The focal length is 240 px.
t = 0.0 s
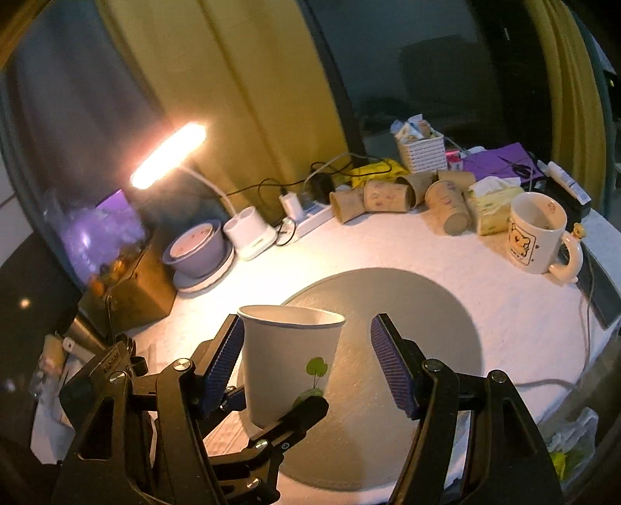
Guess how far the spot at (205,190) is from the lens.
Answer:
Roughly 50.2 cm.
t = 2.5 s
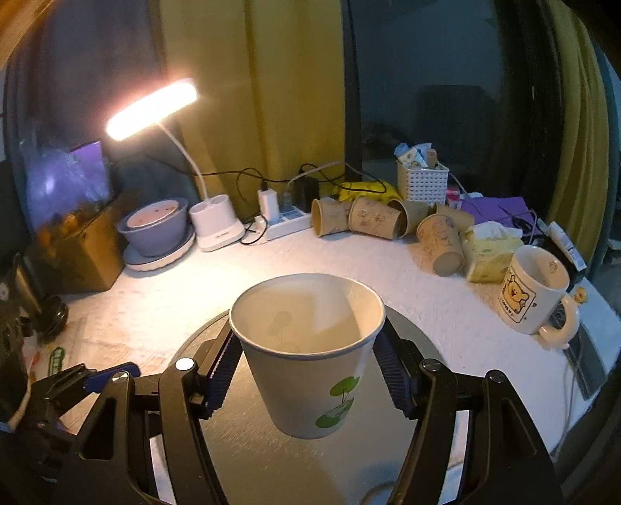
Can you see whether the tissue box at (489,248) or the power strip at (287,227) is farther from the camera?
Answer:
The power strip.
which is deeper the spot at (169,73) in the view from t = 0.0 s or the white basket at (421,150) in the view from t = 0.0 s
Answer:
The white basket at (421,150) in the view from t = 0.0 s.
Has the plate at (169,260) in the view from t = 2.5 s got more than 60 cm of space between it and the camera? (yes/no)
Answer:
No.
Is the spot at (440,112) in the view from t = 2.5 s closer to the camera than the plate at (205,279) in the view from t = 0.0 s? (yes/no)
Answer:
No.
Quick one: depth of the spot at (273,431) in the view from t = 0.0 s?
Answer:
Roughly 11.1 cm.
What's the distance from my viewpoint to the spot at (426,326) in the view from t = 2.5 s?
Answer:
Roughly 25.7 cm.
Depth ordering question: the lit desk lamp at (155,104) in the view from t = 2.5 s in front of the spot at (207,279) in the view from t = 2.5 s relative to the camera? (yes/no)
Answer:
Yes.
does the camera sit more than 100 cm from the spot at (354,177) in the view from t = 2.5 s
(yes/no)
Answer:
No.
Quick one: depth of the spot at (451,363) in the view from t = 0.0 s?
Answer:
Roughly 21.0 cm.
